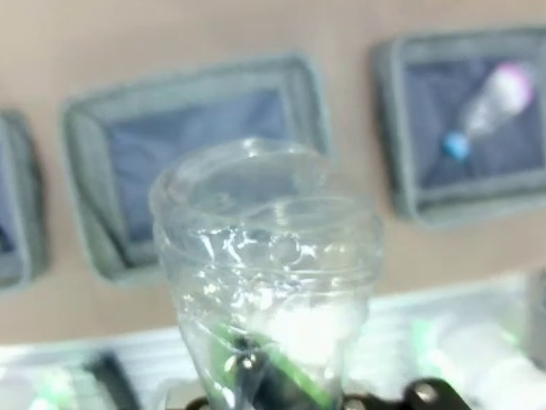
Q: Work out whether the surface at (x=355, y=71) or the surface at (x=6, y=368) is the more distant one.
A: the surface at (x=6, y=368)
B: the surface at (x=355, y=71)
A: A
Q: Work out whether the surface at (x=317, y=104) or the surface at (x=537, y=186) is the more distant one.
A: the surface at (x=317, y=104)
B: the surface at (x=537, y=186)
A: B
Q: What's the depth of the surface at (x=4, y=207) in this frame?
A: 1.252 meters
B: 0.266 meters
C: 0.577 meters
A: C
Q: Could you estimate how far the surface at (x=336, y=137) is from the camera?
A: 0.919 meters
B: 0.400 meters
C: 0.606 meters
D: 1.394 meters
A: C
Q: Checking: how far is the surface at (x=40, y=304) from my camera right now?
A: 0.606 meters
B: 1.276 meters
C: 0.288 meters
A: A
Q: What's the as-the-crow-flies distance from the surface at (x=317, y=104) to the surface at (x=6, y=368)?
A: 0.367 meters
B: 0.686 meters
A: B
Q: I'd like to know the distance between the surface at (x=4, y=207) and the surface at (x=336, y=137).
A: 0.657 meters
B: 0.429 meters
A: B
